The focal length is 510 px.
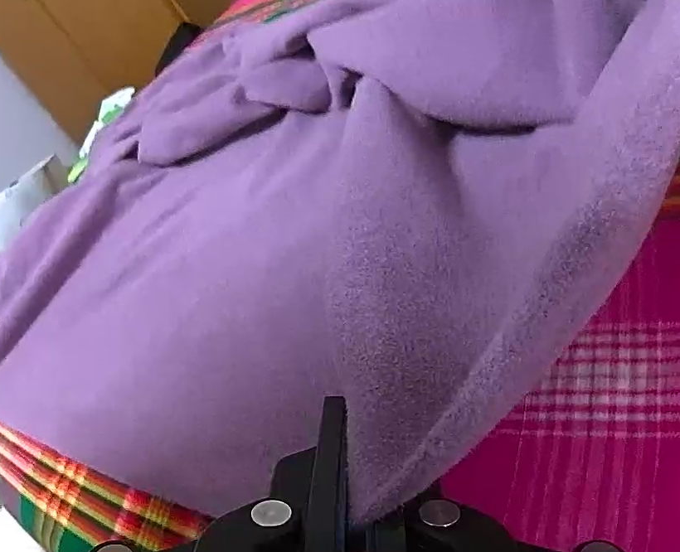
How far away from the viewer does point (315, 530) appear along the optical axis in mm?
74

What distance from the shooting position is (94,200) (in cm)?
30.7

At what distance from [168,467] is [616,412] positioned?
0.14 metres

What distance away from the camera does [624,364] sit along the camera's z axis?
0.374 feet

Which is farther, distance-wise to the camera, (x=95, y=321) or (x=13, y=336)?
(x=13, y=336)

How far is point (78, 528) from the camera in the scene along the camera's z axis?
0.571ft

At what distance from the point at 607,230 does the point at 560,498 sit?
0.06 metres

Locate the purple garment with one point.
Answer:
(364, 206)

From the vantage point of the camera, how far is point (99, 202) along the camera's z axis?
30.8 centimetres

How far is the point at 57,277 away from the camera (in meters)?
0.29

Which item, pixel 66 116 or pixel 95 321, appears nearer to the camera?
pixel 95 321

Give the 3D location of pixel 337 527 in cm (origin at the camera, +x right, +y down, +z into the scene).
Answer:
(-0.1, 4.0, 7.5)

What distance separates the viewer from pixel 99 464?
7.05 inches

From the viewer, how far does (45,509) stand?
191 millimetres

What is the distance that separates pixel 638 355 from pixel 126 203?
29.8 cm

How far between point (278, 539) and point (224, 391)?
10.1 centimetres

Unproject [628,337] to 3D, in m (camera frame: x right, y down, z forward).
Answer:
(0.075, 0.016, 0.118)

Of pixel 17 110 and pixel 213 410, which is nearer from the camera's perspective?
pixel 213 410
